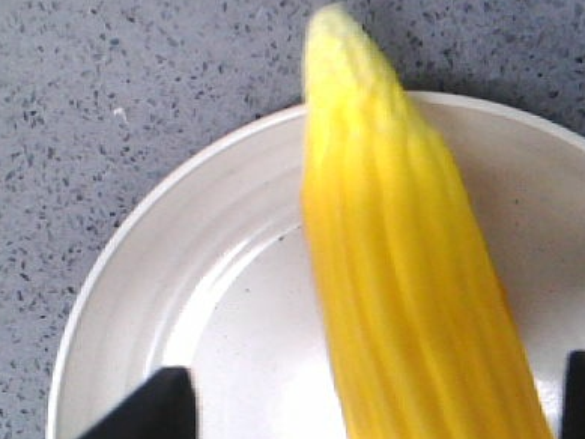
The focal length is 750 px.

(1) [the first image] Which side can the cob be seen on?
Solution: right
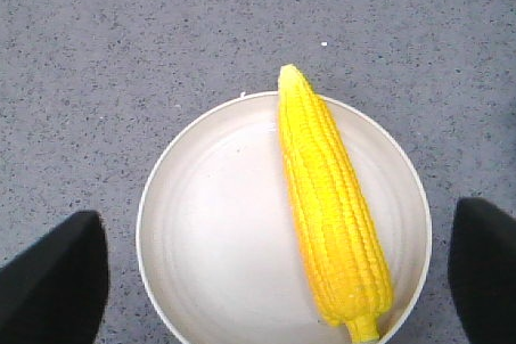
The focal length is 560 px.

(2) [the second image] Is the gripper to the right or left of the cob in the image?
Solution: left
